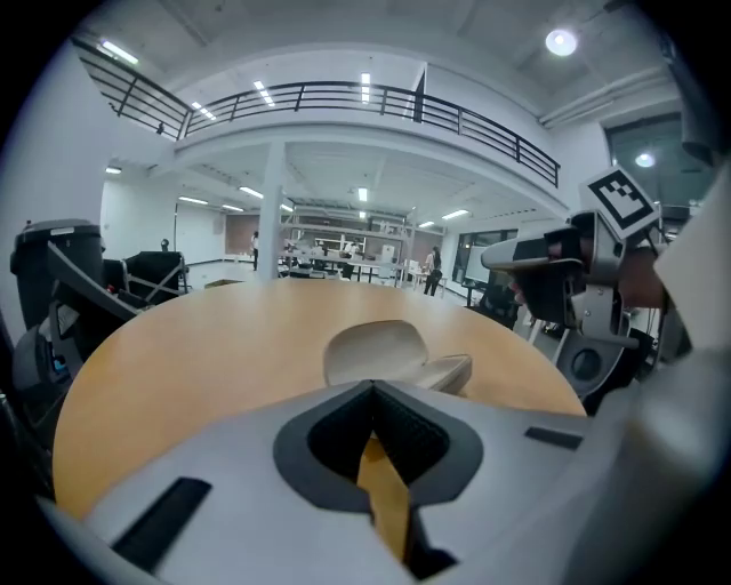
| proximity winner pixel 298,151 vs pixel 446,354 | pixel 446,354 |
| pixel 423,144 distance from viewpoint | 182.1 centimetres |
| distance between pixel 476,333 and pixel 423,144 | 257.9 centimetres |
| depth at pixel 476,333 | 40.1 centimetres |
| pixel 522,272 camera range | 14.9 centimetres |
